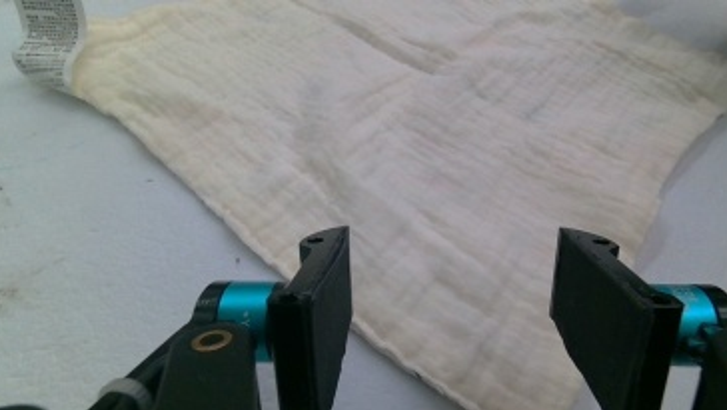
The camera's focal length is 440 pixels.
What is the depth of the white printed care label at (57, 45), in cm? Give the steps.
True size ~ 2.7 cm
Edges: (23, 43), (81, 47)
Size in pixels = sqrt((81 - 23)**2 + (47 - 43)**2) = 58 px
Depth = focal length * true size / size in pixels = 440 * 2.7 / 58 = 20.5 cm
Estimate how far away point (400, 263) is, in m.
0.17
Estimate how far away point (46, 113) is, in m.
0.20
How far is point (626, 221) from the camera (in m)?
0.19
